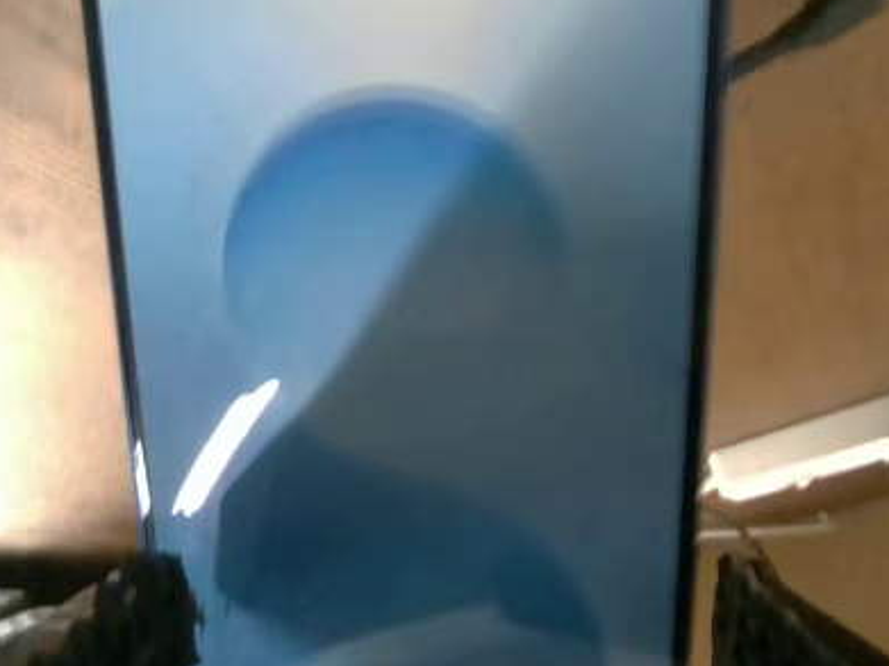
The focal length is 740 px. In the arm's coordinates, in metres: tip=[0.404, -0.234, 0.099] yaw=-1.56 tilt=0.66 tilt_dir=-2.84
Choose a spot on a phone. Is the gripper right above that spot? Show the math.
Phone: at (405, 101)
Going straight down, the gripper lands at: (458, 599)
Error right in the picture ~ 0.003 m
Error up in the picture ~ 0.053 m
Picture right, in the arm's axes = (cos(yaw), sin(yaw)) = (cos(-1.56), sin(-1.56)) = (0.011, -1.000)
Picture up, in the arm's axes = (-sin(yaw), cos(yaw)) = (1.000, 0.011)
Move = error right * picture right + error up * picture up = 0.003 * (0.011, -1.000) + 0.053 * (1.000, 0.011) = (0.053, -0.002) m
Goal = tip + move = (0.404, -0.234) + (0.053, -0.002) = (0.457, -0.236) m
Length of the move = sqrt(0.053**2 + (-0.002)**2) = 0.053 m
Lined up (within 0.02 m)? 0.053 >= 0.02, so no
